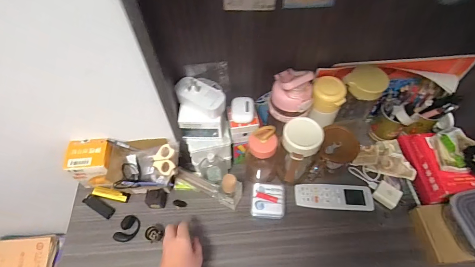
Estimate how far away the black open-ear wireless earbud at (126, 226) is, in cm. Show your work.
Opposite edges: (134, 215), (118, 242)
True size ≈ 6.4 cm
Apparent size = √((134 − 118)² + (242 − 215)²) = 31 px
Focal length ≈ 280 px
Depth = focal length × true size ÷ apparent size = 280 × 6.4 ÷ 31 = 57.8 cm
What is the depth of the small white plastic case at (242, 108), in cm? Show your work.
Opposite edges: (242, 96), (242, 123)
True size ≈ 5.3 cm
Apparent size = 123 − 96 = 27 px
Depth = focal length × true size ÷ apparent size = 280 × 5.3 ÷ 27 = 55.0 cm
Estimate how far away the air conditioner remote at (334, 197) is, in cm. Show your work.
Opposite edges: (294, 195), (373, 199)
True size ≈ 16.5 cm
Apparent size = √((373 − 294)² + (199 − 195)²) = 79 px
Depth = focal length × true size ÷ apparent size = 280 × 16.5 ÷ 79 = 58.5 cm
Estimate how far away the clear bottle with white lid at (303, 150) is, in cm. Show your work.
Opposite edges: (294, 117), (294, 183)
True size ≈ 12.7 cm
Apparent size = 183 − 117 = 66 px
Depth = focal length × true size ÷ apparent size = 280 × 12.7 ÷ 66 = 53.9 cm
